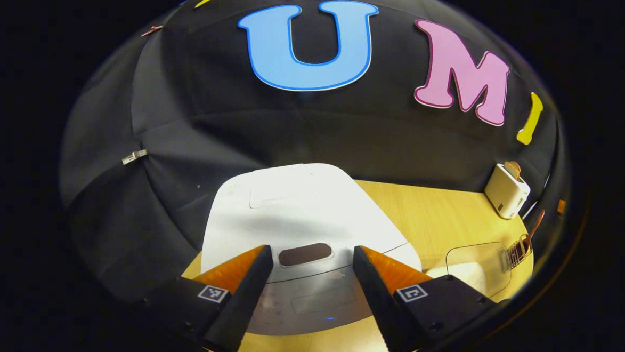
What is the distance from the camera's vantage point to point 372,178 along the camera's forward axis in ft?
1.752

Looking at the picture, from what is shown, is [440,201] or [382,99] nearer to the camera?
[382,99]

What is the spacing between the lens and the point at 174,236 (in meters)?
0.470

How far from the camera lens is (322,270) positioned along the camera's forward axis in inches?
5.44

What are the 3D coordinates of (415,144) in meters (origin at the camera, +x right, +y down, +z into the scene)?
(0.278, -0.098, 0.394)

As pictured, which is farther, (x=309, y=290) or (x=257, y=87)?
(x=257, y=87)

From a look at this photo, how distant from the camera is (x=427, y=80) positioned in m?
0.251

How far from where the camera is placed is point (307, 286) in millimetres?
123

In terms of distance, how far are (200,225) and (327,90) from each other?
2.392 feet

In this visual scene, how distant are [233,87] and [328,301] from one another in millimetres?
505

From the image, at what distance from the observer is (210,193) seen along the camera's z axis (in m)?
0.607

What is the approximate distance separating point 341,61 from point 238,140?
38.8 centimetres

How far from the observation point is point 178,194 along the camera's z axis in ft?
1.659

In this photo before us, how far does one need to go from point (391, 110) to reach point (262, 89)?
0.309m

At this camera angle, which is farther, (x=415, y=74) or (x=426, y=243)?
(x=426, y=243)

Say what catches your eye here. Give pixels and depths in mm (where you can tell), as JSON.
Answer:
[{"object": "white rice cooker", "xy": [301, 213], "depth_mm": 218}, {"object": "wooden spoon", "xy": [534, 229]}, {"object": "wire chopstick holder", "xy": [516, 253]}, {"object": "toaster", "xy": [505, 190]}]

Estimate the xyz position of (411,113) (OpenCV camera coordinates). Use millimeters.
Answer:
(231, -167, 330)

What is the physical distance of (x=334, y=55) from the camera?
0.265 metres
